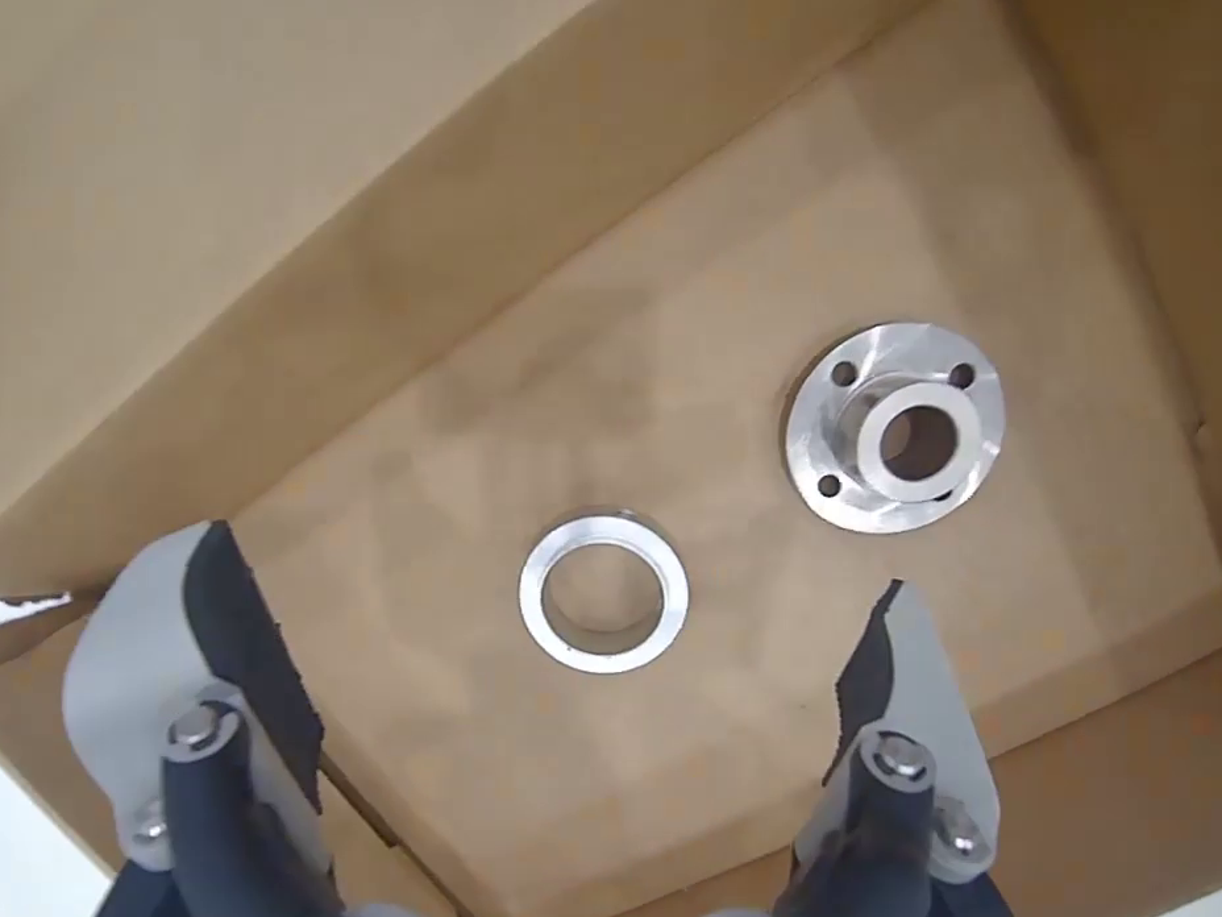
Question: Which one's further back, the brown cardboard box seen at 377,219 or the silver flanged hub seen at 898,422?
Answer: silver flanged hub

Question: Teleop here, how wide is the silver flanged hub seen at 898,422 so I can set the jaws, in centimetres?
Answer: 5.8

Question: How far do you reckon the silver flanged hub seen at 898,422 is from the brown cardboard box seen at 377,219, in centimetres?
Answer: 13.5

